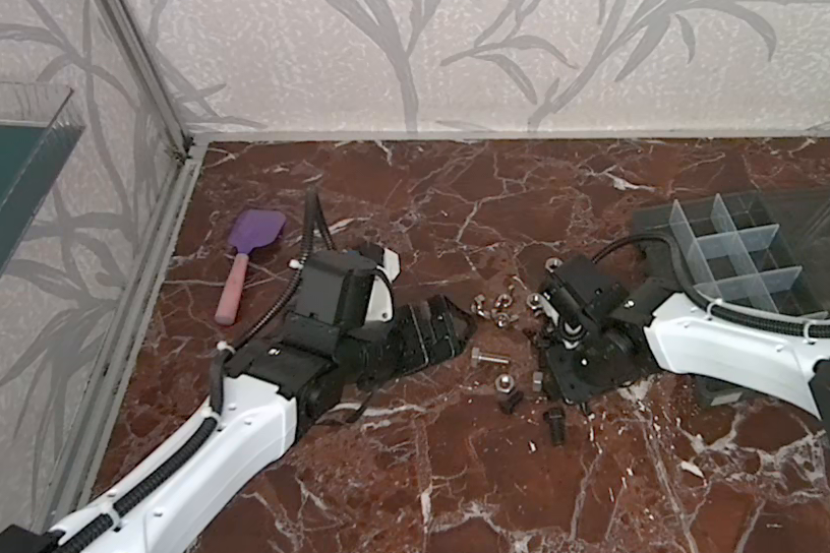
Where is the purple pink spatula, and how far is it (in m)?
(250, 230), 1.101 m
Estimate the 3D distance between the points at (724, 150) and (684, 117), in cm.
8.9
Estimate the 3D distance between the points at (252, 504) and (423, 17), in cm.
69.2
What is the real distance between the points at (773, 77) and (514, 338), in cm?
60.3
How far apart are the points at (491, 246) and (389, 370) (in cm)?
38.4
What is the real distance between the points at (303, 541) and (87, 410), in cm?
37.3
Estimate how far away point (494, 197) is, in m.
1.163
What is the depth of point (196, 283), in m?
1.065
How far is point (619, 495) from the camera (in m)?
0.872
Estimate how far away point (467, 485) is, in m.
0.878
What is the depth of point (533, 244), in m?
1.108
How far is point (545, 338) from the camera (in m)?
0.990
